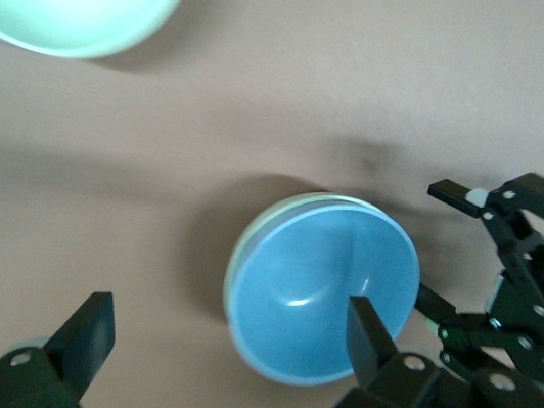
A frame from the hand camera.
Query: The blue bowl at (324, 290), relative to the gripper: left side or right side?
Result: Right
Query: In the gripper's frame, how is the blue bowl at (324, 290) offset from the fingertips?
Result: 6.5 cm right, 5.1 cm down, 15.0 cm forward
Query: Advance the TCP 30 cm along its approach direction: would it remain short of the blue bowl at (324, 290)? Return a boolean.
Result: False
